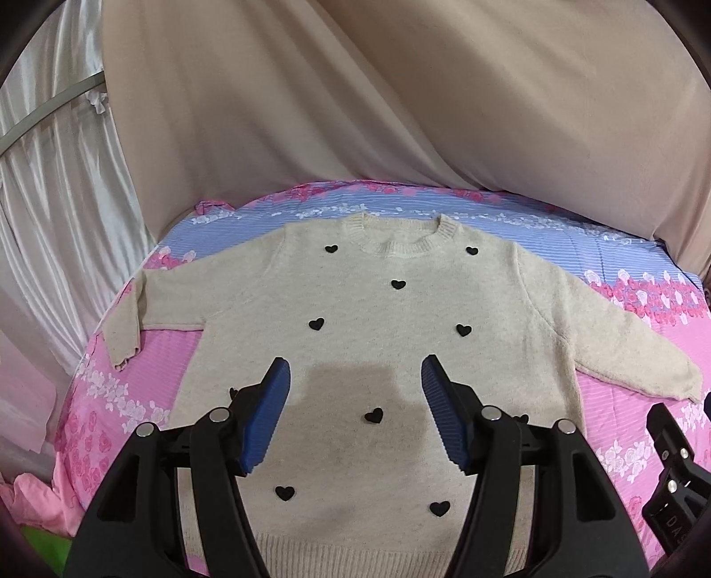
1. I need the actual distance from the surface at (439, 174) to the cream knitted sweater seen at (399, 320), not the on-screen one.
34.5 centimetres
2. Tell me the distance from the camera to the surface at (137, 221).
45.3 centimetres
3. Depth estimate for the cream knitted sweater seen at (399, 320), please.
31.4 centimetres
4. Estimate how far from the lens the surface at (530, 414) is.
21.9 centimetres
